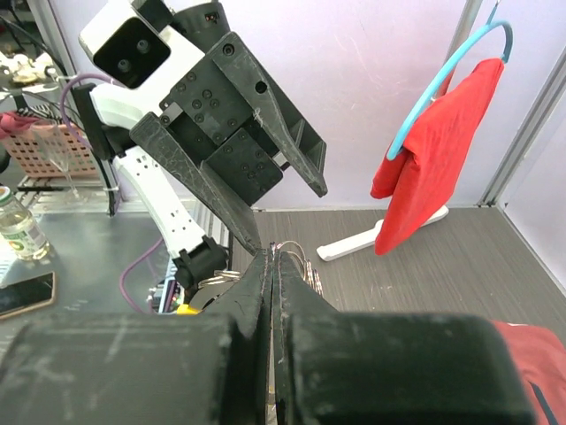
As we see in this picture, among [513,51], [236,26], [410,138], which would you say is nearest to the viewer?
[410,138]

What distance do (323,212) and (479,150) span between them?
16.61 inches

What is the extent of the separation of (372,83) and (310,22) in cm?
18.4

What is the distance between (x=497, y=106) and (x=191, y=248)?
0.743m

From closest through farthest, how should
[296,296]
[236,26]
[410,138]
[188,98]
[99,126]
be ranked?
[296,296] < [188,98] < [410,138] < [99,126] < [236,26]

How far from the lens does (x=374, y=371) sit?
3.1 centimetres

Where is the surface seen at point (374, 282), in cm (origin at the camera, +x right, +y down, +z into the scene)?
(20.5, 13.9, 73.8)

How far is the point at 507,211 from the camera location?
3.025 ft

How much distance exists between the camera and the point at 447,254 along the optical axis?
31.55 inches

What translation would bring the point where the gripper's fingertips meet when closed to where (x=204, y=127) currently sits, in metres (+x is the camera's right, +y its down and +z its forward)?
(-0.049, -0.080, 0.093)

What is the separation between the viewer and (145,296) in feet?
2.288

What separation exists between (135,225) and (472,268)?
0.791 meters

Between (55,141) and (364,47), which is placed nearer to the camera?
(364,47)

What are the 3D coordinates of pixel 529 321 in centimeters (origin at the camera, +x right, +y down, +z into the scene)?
(49.5, 20.7, 67.7)

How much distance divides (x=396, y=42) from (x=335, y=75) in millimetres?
131

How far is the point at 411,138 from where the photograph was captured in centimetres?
44.9

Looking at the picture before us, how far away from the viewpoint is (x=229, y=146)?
25.1 cm

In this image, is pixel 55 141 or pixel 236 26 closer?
pixel 236 26

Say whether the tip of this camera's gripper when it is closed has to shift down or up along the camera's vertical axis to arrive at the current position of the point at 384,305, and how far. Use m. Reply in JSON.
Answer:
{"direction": "down", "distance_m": 0.162}

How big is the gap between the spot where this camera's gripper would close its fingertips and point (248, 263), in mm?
627

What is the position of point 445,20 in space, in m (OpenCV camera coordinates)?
(0.320, -0.374, 0.657)

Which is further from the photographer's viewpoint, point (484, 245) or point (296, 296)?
point (484, 245)

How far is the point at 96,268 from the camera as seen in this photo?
2.438ft

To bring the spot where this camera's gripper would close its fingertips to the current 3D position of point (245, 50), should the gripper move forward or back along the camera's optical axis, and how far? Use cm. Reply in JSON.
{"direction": "forward", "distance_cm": 6.6}

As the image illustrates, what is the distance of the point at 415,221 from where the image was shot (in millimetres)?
618

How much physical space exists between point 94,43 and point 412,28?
642 millimetres

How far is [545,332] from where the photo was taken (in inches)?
24.92
